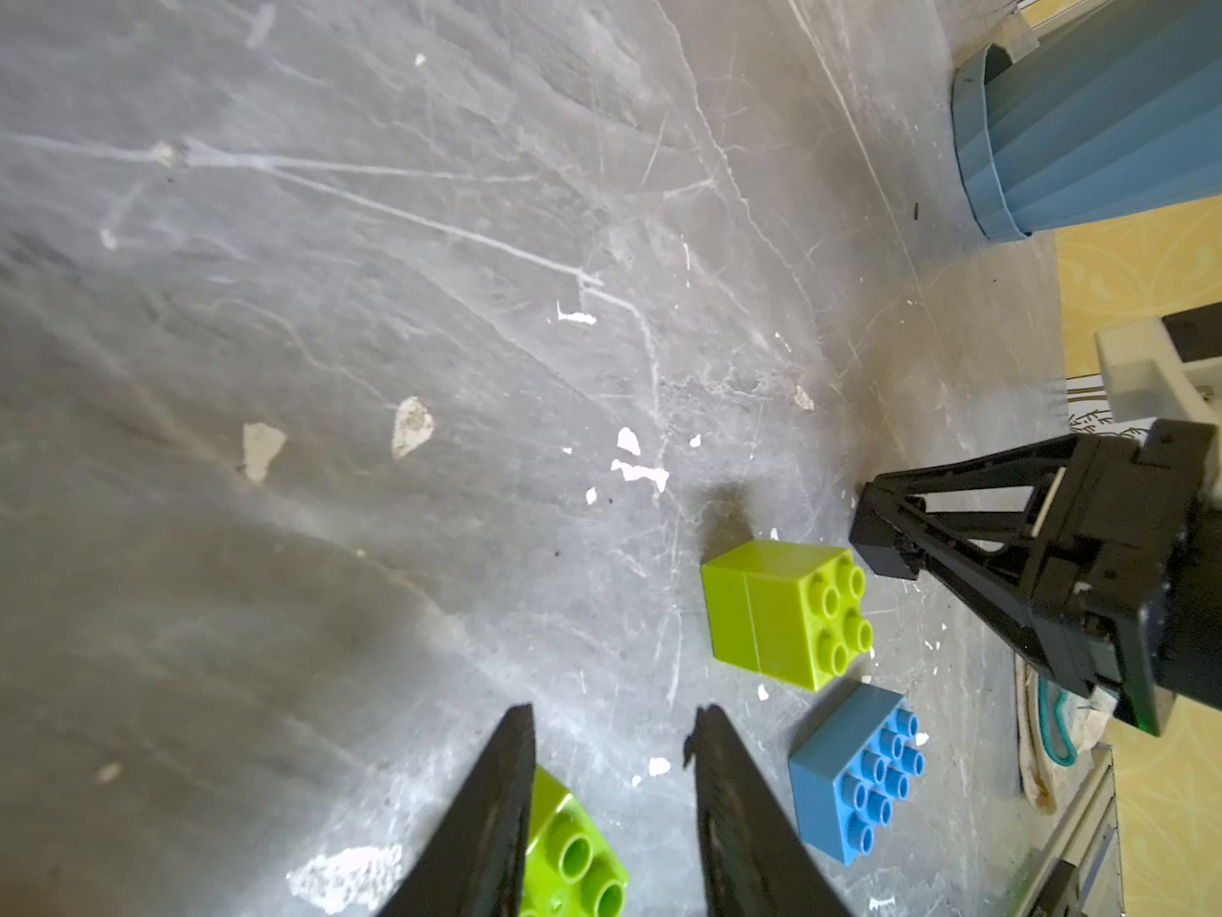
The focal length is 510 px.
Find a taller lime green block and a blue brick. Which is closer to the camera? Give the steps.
Taller lime green block: at (784, 613), depth ≈ 15.1 cm
Blue brick: at (853, 781), depth ≈ 19.0 cm
Depths: 15.1 < 19.0
Answer: taller lime green block
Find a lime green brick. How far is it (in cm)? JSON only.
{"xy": [574, 853], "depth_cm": 11.7}
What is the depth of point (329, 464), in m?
0.108
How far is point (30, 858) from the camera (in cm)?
8.0
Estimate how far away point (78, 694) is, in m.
0.084
